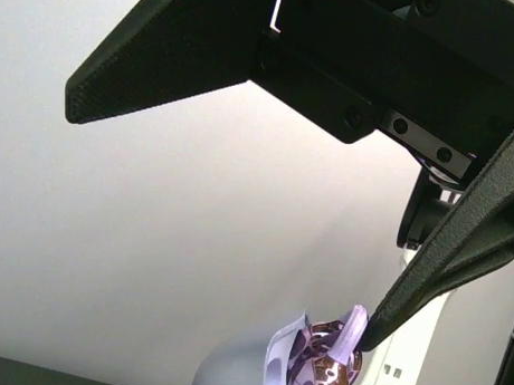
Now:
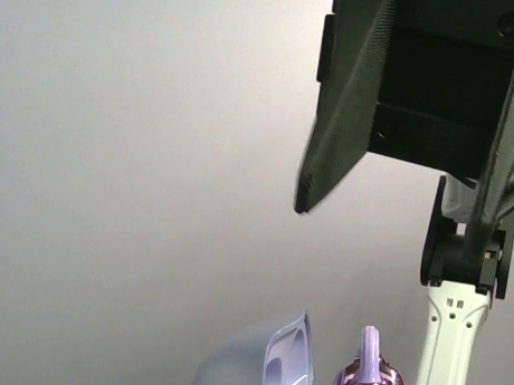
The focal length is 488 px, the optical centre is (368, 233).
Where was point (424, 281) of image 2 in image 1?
[400, 243]
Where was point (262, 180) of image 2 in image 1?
[245, 116]
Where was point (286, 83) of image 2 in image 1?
hidden
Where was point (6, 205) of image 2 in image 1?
out of view
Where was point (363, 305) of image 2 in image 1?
[329, 263]
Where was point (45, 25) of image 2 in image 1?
out of view
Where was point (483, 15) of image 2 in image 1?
moved
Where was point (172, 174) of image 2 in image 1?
hidden
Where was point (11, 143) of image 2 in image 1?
out of view
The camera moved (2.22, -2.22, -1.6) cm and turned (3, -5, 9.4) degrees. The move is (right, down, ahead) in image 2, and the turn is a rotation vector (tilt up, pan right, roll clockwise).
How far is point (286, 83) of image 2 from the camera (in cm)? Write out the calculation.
Same point in image 1: hidden, so can't triangulate
Estimated depth: about 68.9 cm
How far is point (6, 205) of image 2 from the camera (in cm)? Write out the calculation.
Same point in image 1: out of view, so can't triangulate
Estimated depth: about 69.6 cm
